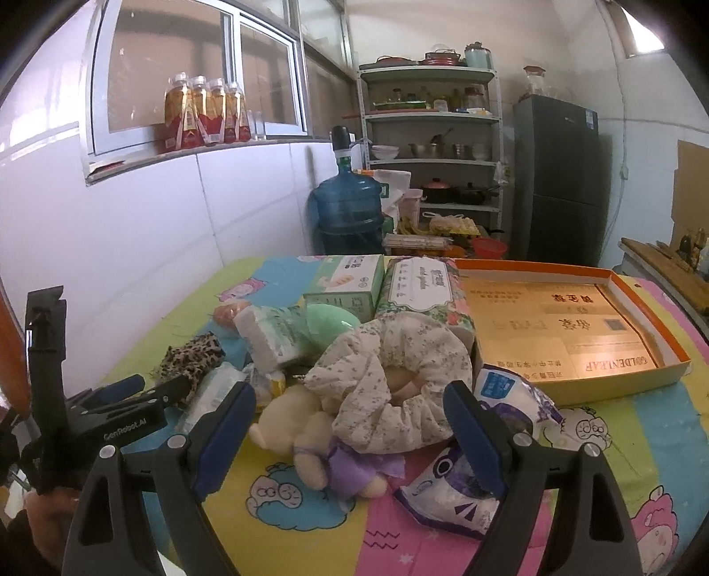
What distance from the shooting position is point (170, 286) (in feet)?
1.38

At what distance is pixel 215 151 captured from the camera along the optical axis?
18.86 inches

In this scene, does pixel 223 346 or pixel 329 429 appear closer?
pixel 329 429

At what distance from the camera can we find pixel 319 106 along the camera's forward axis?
1.39 meters

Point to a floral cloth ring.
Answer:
(390,377)

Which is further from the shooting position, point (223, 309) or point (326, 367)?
point (223, 309)

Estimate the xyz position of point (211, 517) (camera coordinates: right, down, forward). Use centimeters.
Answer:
(-9.9, 14.7, 13.0)

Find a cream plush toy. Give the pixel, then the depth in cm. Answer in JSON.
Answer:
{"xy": [310, 434], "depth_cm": 15.9}

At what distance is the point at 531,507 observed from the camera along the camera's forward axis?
42 millimetres

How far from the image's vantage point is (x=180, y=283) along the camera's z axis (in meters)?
0.44

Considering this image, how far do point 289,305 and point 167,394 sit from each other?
213 mm

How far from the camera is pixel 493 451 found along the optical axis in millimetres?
67

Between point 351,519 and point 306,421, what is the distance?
0.07 m

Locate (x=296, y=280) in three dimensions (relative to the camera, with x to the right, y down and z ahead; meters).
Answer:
(-0.087, -0.046, 0.425)

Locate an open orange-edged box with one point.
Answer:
(634,301)

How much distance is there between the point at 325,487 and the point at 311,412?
0.05m

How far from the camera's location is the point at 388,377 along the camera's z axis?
173mm

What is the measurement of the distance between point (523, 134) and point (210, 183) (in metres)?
2.02

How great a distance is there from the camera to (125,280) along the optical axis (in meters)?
0.32

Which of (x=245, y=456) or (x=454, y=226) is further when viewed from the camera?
(x=454, y=226)
